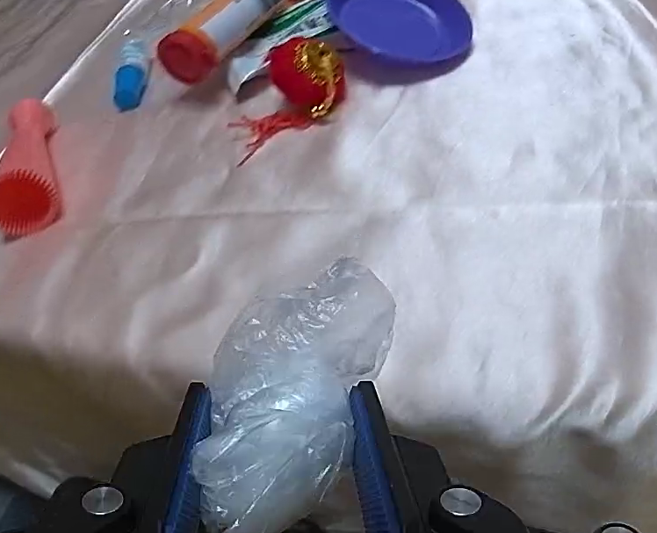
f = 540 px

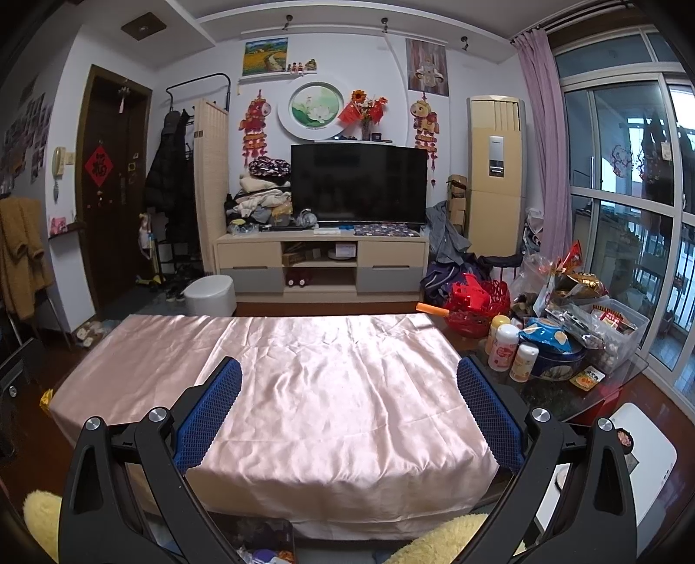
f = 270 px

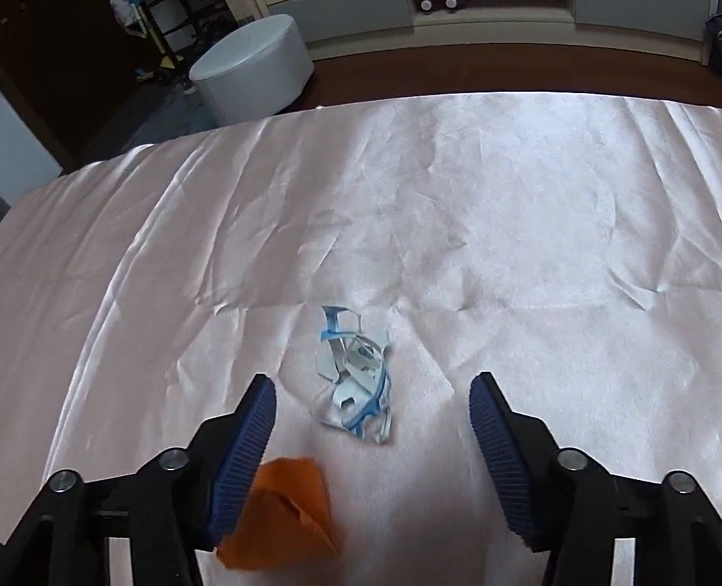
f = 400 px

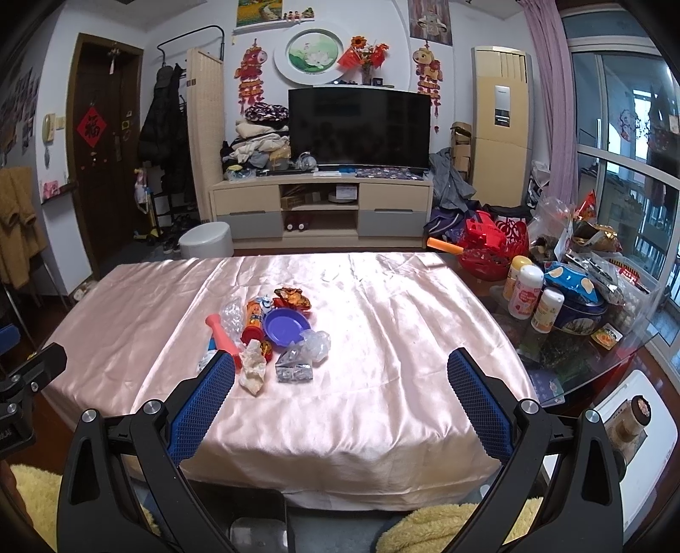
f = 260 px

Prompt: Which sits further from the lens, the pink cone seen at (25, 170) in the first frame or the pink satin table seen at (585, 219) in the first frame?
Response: the pink cone

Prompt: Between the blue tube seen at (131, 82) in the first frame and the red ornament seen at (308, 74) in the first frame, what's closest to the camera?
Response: the red ornament

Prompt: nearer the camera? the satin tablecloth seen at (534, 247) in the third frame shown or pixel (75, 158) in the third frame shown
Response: the satin tablecloth seen at (534, 247) in the third frame shown

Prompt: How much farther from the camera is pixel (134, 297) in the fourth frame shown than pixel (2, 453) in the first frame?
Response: 147 mm

